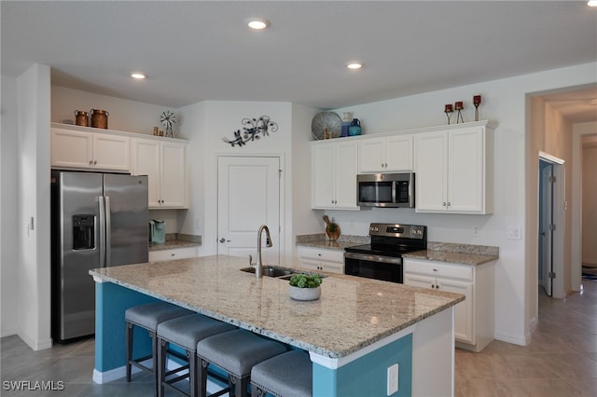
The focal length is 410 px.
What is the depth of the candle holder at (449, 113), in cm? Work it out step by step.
Edges: (449, 103), (449, 124)
True size ~ 22.1 cm
Size in the image = 124 - 103 = 21 px
Depth = focal length * true size / size in the image = 410 * 22.1 / 21 = 431.5 cm
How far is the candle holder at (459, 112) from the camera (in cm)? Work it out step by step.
Edges: (457, 101), (459, 122)
True size ~ 23.0 cm
Size in the image = sqrt((459 - 457)**2 + (122 - 101)**2) = 21 px
Depth = focal length * true size / size in the image = 410 * 23.0 / 21 = 449.0 cm
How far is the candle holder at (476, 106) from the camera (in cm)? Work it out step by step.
Edges: (477, 94), (475, 121)
True size ~ 27.1 cm
Size in the image = sqrt((477 - 475)**2 + (121 - 94)**2) = 27 px
Depth = focal length * true size / size in the image = 410 * 27.1 / 27 = 411.5 cm
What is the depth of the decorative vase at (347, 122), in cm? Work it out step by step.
Edges: (347, 111), (346, 136)
True size ~ 32.3 cm
Size in the image = sqrt((347 - 346)**2 + (136 - 111)**2) = 25 px
Depth = focal length * true size / size in the image = 410 * 32.3 / 25 = 529.7 cm
